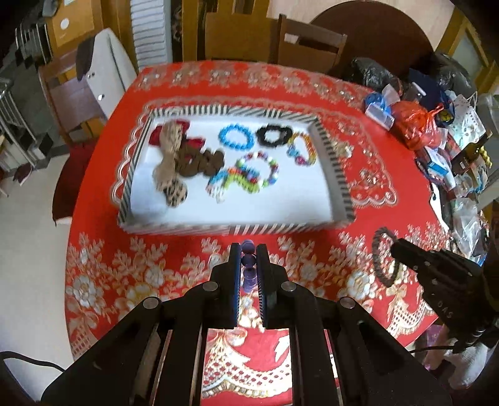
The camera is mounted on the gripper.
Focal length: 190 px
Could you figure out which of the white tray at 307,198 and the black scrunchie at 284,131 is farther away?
The black scrunchie
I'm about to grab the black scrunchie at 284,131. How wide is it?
Around 6.4 centimeters
